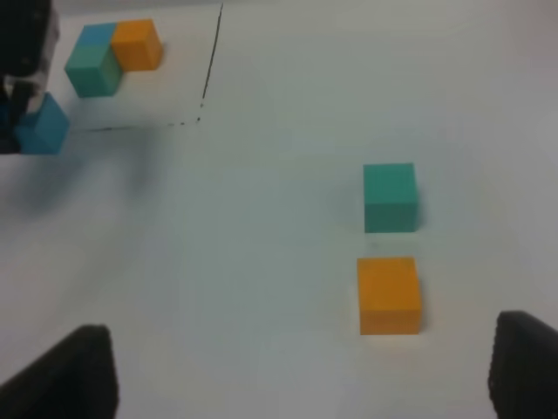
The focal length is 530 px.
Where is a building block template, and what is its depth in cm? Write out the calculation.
Location: (105, 53)
Endpoints: (65, 72), (121, 70)
Size in the image = √((121 − 65)² + (72 − 70)²) = 56 px
Actual size ≈ 5.6 cm
Depth = focal length × actual size ÷ size in the image = 530 × 5.6 ÷ 56 = 53.0 cm
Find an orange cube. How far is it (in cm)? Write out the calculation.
Location: (389, 295)
Endpoints: (388, 258), (391, 335)
Size in the image = √((391 − 388)² + (335 − 258)²) = 77 px
Actual size ≈ 5.2 cm
Depth = focal length × actual size ÷ size in the image = 530 × 5.2 ÷ 77 = 35.8 cm
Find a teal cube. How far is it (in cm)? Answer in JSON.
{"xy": [391, 198], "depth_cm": 39.2}
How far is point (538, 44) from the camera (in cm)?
53.7
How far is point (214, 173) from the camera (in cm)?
47.6
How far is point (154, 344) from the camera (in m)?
0.38
